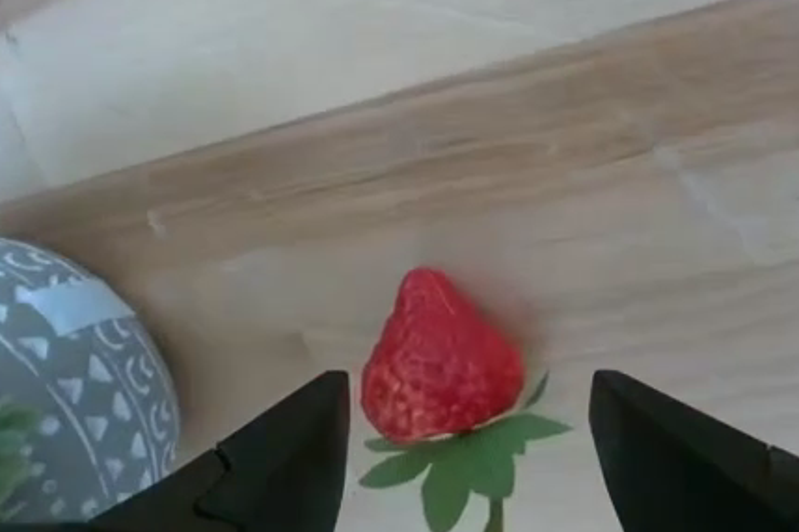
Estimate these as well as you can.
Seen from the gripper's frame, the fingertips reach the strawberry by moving 0.7 centimetres to the left, 0.5 centimetres up and 0.4 centimetres forward.
